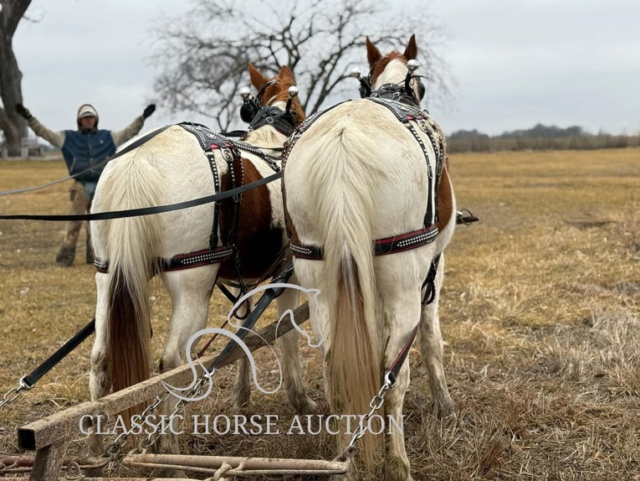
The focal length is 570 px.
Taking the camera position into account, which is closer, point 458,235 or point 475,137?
point 458,235

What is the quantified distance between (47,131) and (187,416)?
5354mm

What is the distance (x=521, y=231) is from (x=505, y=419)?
326 inches

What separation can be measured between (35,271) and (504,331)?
6.72 metres

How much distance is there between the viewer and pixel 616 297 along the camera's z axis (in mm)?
5877

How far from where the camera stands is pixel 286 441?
3121mm

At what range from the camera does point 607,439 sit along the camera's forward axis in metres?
3.07

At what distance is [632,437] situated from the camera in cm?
305

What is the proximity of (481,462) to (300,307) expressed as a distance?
1.19 metres

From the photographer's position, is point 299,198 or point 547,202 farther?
point 547,202

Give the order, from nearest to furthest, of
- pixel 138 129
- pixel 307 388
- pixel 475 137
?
pixel 307 388 < pixel 138 129 < pixel 475 137

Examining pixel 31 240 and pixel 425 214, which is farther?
pixel 31 240

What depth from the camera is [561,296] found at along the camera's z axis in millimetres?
6150

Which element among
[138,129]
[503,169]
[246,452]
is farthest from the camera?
[503,169]

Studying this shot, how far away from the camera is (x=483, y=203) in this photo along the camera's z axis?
663 inches

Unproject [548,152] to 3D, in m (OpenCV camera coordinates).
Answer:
(18.84, -7.21, 47.26)

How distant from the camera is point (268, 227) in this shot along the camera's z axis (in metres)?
3.19

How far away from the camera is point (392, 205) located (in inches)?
92.1

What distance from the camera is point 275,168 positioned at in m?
3.40

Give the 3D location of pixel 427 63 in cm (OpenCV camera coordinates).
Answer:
(290, -479, 1551)

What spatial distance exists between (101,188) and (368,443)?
5.54 ft

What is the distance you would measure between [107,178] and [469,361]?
3.03 m

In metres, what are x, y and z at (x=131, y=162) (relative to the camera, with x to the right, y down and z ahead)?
(-0.88, -0.36, 2.67)
